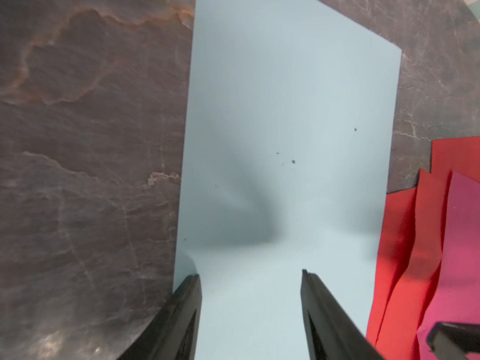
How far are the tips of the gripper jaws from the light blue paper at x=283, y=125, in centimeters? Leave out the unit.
8
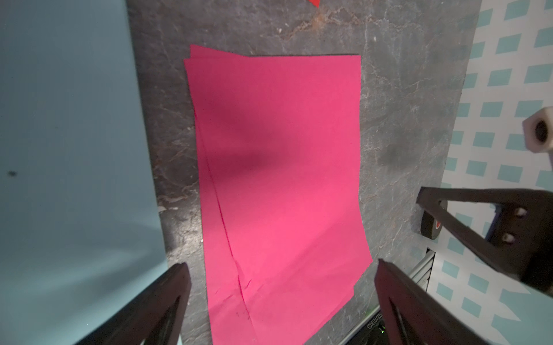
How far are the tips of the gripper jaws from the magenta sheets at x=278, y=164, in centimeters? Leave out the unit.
7
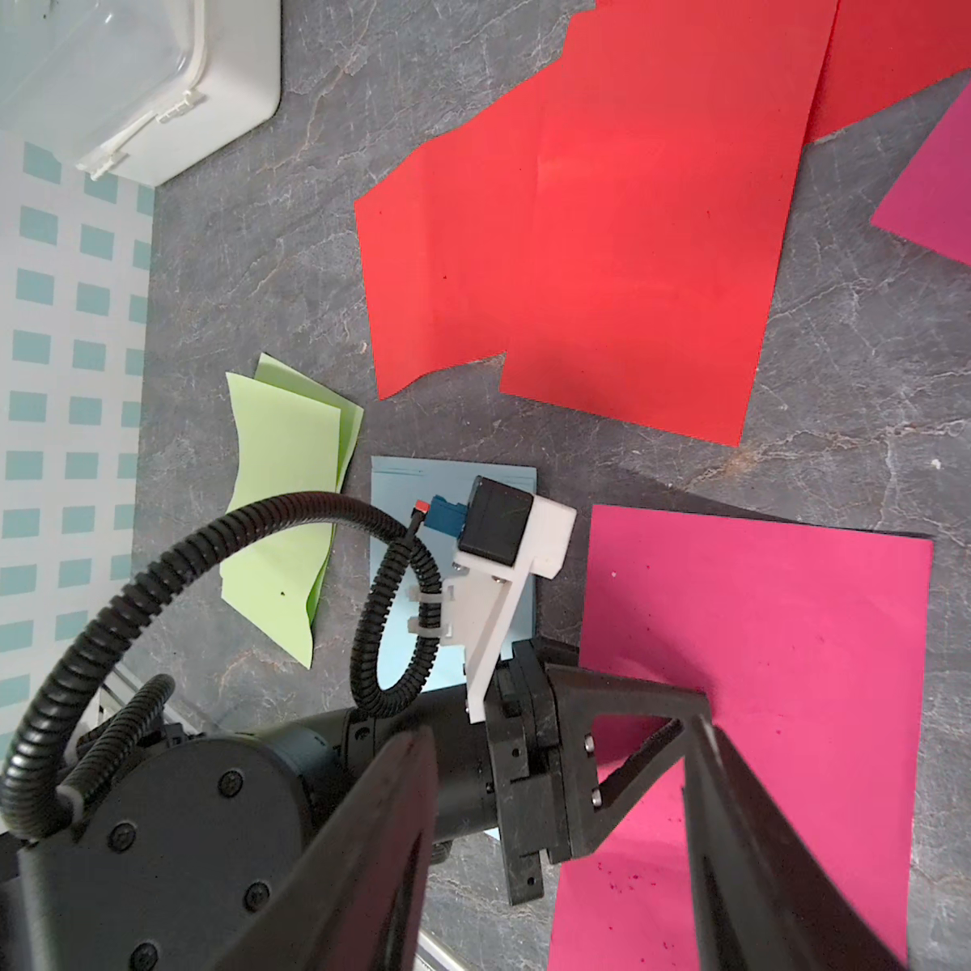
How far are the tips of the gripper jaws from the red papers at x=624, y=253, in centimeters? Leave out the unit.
26
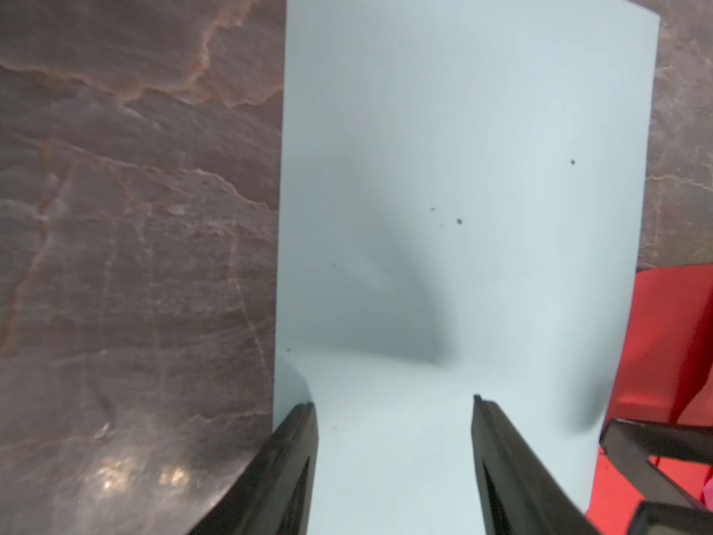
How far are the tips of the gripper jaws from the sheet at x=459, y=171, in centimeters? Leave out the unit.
8
